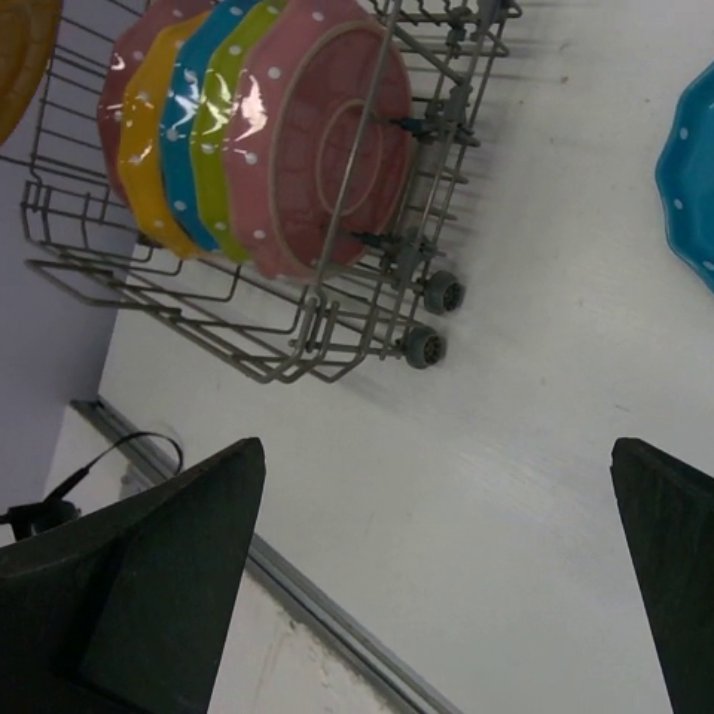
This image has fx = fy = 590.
### Is the pink plate located at (308, 73) outside the sphere of radius 0.1 metres centered on the gripper fingertips?
a) Yes
b) No
a)

### The pink plate located at (308, 73): which way does the small wheel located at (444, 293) have to move to get there, right or left?
a) right
b) left
b)

### Which vertical direction in the frame gets the pink plate located at (308, 73) over to the small wheel?
a) down
b) up
a)

